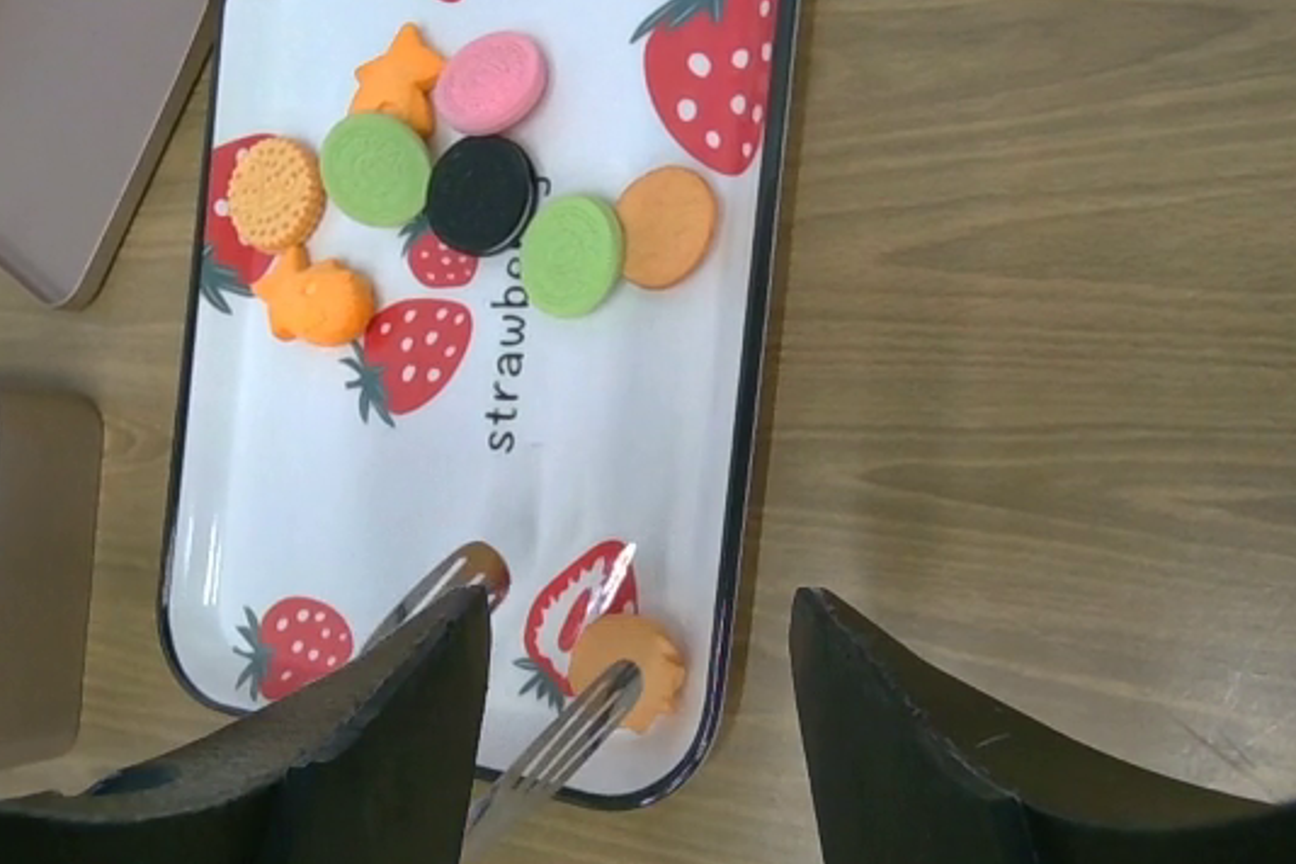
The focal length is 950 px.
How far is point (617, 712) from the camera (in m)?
0.32
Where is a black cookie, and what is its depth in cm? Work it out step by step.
Position in the image: (484, 192)
Opposite edges: (455, 248), (509, 140)
Span in the image = √((509 - 455)² + (248 - 140)²) = 121 px
Physical span ≈ 4.5 cm
Depth = focal length × physical span / span in the image = 950 × 4.5 / 121 = 35.3 cm
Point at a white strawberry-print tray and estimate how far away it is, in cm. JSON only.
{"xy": [515, 428], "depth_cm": 36.3}
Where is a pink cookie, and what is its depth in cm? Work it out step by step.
Position in the image: (493, 81)
Opposite edges: (450, 124), (532, 42)
Span in the image = √((532 - 450)² + (124 - 42)²) = 116 px
Physical span ≈ 4.4 cm
Depth = focal length × physical span / span in the image = 950 × 4.4 / 116 = 36.0 cm
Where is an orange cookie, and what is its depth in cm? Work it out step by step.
Position in the image: (273, 190)
Opposite edges: (275, 139), (275, 253)
Span in the image = 253 - 139 = 114 px
Physical span ≈ 4.9 cm
Depth = focal length × physical span / span in the image = 950 × 4.9 / 114 = 40.8 cm
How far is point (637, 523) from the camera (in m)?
0.34
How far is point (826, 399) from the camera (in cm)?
31.8
